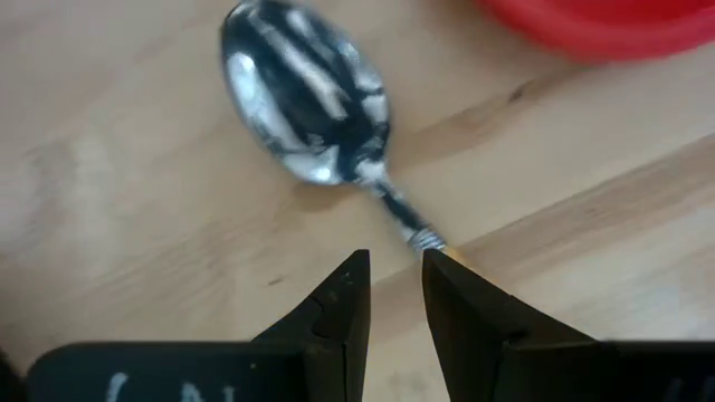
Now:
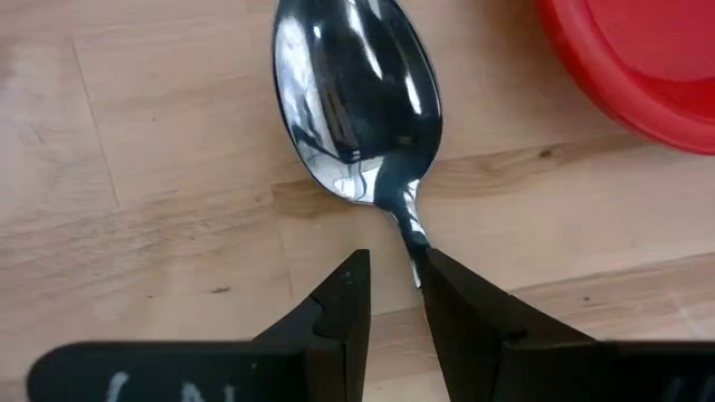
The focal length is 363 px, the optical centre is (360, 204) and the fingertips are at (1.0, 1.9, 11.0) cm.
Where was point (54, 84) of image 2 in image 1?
[106, 159]
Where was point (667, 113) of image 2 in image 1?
[607, 33]
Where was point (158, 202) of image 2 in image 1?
[211, 224]
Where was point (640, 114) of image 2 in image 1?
[578, 40]
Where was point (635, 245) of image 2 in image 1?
[625, 151]
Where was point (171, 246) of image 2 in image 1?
[229, 256]
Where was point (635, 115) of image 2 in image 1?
[573, 42]
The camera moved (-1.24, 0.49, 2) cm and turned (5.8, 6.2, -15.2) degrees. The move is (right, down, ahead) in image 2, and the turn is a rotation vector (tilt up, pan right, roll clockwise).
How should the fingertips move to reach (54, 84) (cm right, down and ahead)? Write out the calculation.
In image 1: (106, 159)
Lens distortion: small
With the camera's turn undone = (106, 159) rotated by (-5.8, -6.2, 15.2) degrees = (66, 119)
Shift in y = 119 − 84 = 35 px
Pixels from centre = 119 − 204 = -85 px
Depth = (focal length × move down − pixels from centre × move ahead) / shift = (363 × 0.49 − (-85) × 2) / 35 = (177.87 − (-170)) / 35 = 347.87 / 35 = 9.9 cm
Right of the camera = (x − centre x) × depth / focal length = (54 − 360) × 9.9 / 363 = -8.3 cm
Down from the camera = (y − centre y) × depth / focal length = (84 − 204) × 9.9 / 363 = -3.3 cm
Offset = (right, down, depth) − fingertips = (-8.3, -3.3, 9.9) − (1.0, 1.9, 11.0) = (-9.3, -5.2, -1.1) cm
Would the fingertips close on that exact spot? no
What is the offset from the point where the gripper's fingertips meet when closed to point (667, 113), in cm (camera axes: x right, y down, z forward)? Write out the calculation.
In image 1: (607, 33)
Lens distortion: small
With the camera's turn undone = (607, 33) rotated by (-5.8, -6.2, 15.2) degrees = (574, 143)
Shift in x = 574 − 667 = -93 px
Pixels from centre = 574 − 360 = 214 px
Depth = (focal length × move right − pixels from centre × move ahead) / shift = (363 × (-1.24) − 214 × 2) / (-93) = (-450.12 − 428) / (-93) = -878.12 / (-93) = 9.4 cm
Right of the camera = (x − centre x) × depth / focal length = (667 − 360) × 9.4 / 363 = 7.9 cm
Down from the camera = (y − centre y) × depth / focal length = (113 − 204) × 9.4 / 363 = -2.4 cm
Offset = (right, down, depth) − fingertips = (7.9, -2.4, 9.4) − (1.0, 1.9, 11.0) = (6.9, -4.3, -1.6) cm
Would the fingertips close on that exact spot? no
